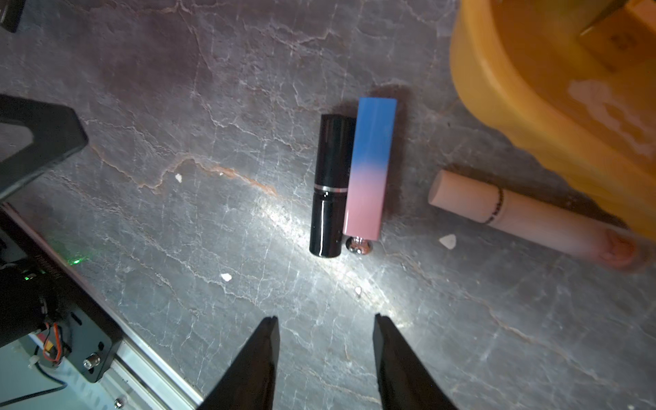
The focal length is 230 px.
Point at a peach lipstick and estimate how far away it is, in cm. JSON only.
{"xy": [514, 212], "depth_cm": 10.9}
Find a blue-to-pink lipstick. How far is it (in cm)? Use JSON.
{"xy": [369, 167], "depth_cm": 12.1}
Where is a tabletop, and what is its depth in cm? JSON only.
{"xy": [177, 106], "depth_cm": 16.6}
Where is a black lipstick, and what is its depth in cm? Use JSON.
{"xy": [328, 184], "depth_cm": 12.8}
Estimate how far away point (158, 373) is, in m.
0.218
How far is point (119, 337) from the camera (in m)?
0.220
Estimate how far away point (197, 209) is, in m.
0.176
